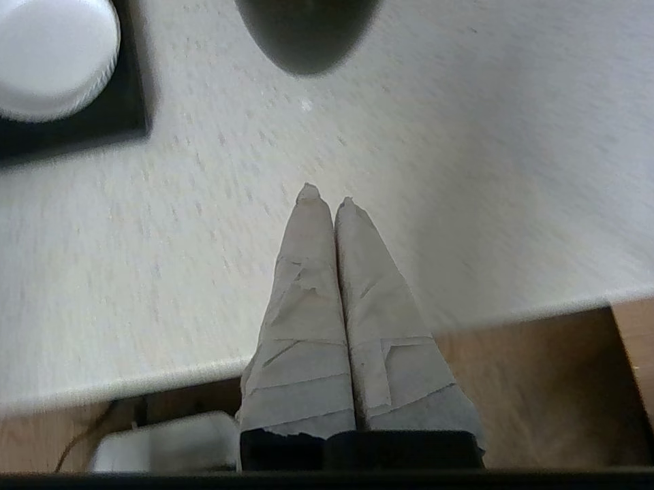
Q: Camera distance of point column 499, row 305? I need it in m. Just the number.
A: 0.271
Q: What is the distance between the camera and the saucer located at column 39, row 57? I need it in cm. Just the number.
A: 27.7
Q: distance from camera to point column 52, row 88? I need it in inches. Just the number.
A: 10.8
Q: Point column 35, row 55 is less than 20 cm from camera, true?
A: nope
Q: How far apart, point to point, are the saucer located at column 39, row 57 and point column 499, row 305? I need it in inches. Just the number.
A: 13.2
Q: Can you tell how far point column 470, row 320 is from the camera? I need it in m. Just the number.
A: 0.270
